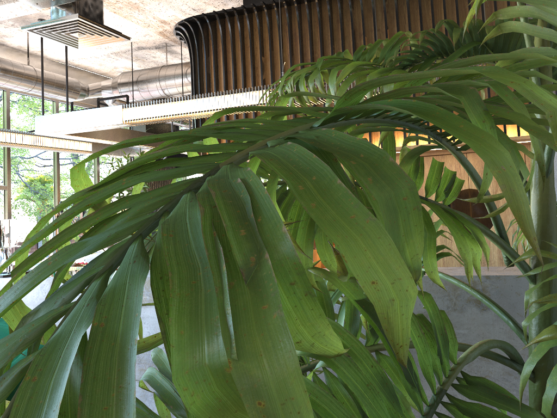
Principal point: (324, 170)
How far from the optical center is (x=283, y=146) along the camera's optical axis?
44 centimetres

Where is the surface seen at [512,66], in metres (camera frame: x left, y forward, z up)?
(-0.32, 0.83, 0.18)

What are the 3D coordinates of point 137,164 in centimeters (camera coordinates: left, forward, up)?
(21, 54, 1)

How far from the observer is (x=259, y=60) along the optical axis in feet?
15.3

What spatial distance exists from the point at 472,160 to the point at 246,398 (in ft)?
14.6

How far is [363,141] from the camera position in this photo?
420 mm

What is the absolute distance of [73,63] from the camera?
902 centimetres

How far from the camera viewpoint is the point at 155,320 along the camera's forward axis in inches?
121

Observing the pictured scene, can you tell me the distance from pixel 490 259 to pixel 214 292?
4.44m

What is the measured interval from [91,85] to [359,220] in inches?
357

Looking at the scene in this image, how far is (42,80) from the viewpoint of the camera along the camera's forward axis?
688 centimetres

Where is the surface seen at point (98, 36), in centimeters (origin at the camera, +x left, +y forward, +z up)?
(202, 431, 120)

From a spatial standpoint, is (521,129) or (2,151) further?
(2,151)

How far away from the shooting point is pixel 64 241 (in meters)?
0.45

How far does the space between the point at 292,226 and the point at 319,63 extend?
88 centimetres

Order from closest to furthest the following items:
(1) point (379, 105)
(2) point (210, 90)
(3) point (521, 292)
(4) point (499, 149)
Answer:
(4) point (499, 149) → (1) point (379, 105) → (3) point (521, 292) → (2) point (210, 90)

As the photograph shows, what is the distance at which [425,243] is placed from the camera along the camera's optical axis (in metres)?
1.12

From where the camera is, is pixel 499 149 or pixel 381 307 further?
pixel 499 149

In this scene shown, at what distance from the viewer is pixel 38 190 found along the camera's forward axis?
8402 millimetres

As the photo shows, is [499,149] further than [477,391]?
No

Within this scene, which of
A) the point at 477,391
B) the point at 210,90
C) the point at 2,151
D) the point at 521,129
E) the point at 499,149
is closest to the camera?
the point at 499,149

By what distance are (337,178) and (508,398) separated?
32.8 inches

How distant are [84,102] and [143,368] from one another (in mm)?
7693
